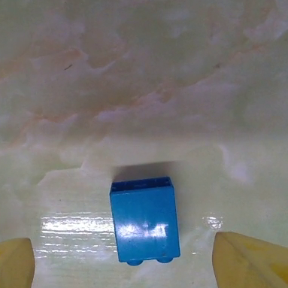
The blue brick @ [144, 220] — depth?
[A] 95 millimetres
[B] 147 millimetres
Answer: B
What distance separates the spot at pixel [182, 44] from the blue brick @ [144, 220]?
[A] 60 millimetres
[B] 90 millimetres
[C] 40 millimetres
[D] 27 millimetres
Answer: B
Where along the depth axis is the spot at pixel [143, 194], counting from the camera?
[A] 145 millimetres
[B] 257 millimetres
[C] 46 millimetres
[D] 81 millimetres
Answer: A
Distance of the spot at pixel [199, 16] from camera < 300 millimetres?
[A] Yes
[B] No
Answer: A
From the viewpoint of this shot, is the spot at pixel [182, 44] under 100 millimetres away?
[A] Yes
[B] No
Answer: B
From this vantage point, how far off is the spot at pixel [17, 67]?
[A] 74 millimetres
[B] 145 millimetres
Answer: B
